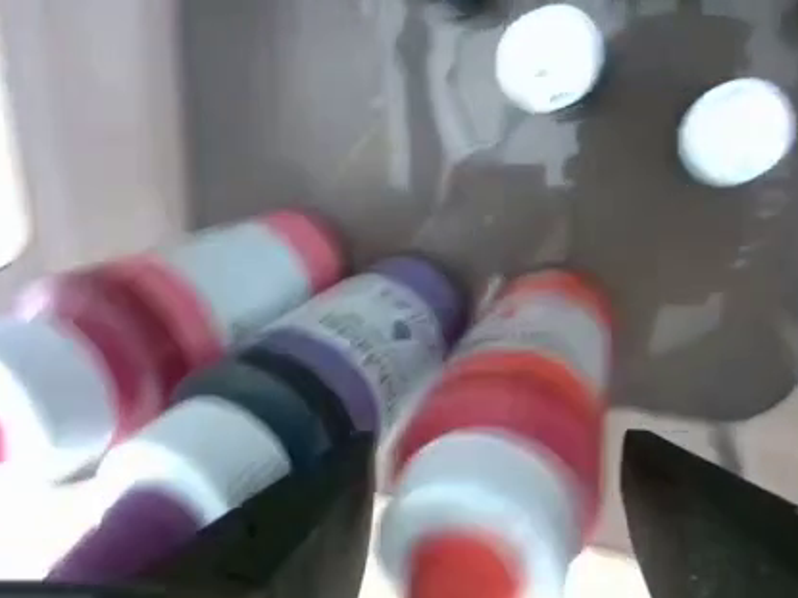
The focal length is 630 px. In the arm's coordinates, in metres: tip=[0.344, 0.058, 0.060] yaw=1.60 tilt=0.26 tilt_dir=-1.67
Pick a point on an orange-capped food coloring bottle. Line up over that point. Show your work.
Orange-capped food coloring bottle: at (491, 452)
Spot straight below the gripper: (505, 461)
Error right in the image ≈ 0.001 m
Error up in the image ≈ 0.012 m
Image right, in the arm's axes = (cos(yaw), sin(yaw)) = (cos(1.60), sin(1.60)) = (-0.029, 1.000)
Image up, in the arm's axes = (-sin(yaw), cos(yaw)) = (-1.000, -0.029)
Move = error right × image right + error up × image up = 0.001 × (-0.029, 1.000) + 0.012 × (-1.000, -0.029) = (-0.012, 0.001) m
Target = tip + move = (0.344, 0.058) + (-0.012, 0.001) = (0.332, 0.059) m
Distance to move = √((-0.012)² + 0.001²) = 0.012 m
Already lined up (within 0.02 m)? 0.012 < 0.02, so yes
